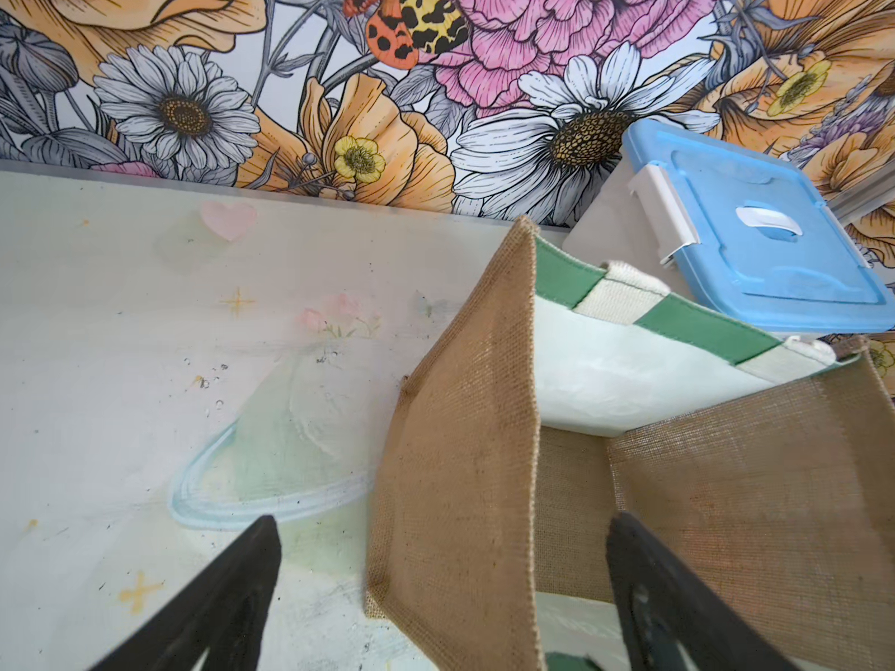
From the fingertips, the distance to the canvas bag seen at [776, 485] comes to 295 mm.
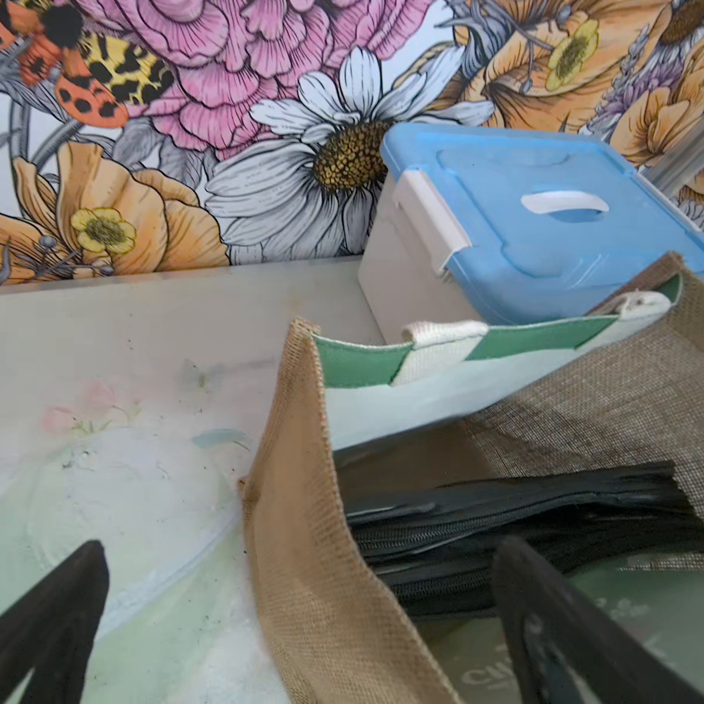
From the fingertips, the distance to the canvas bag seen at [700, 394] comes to 294 mm.
